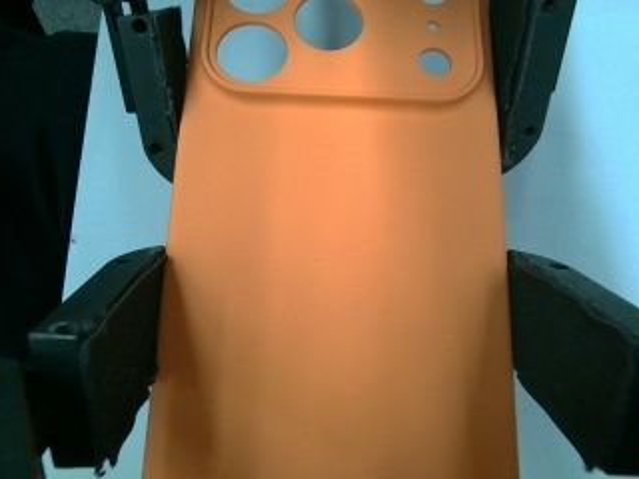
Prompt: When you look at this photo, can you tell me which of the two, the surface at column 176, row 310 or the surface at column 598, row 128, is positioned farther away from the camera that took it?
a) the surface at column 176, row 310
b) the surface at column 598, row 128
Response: b) the surface at column 598, row 128

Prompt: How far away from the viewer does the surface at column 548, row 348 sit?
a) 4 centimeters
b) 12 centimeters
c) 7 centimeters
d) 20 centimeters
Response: c) 7 centimeters

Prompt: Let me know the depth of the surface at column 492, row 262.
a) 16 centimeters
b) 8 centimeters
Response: b) 8 centimeters

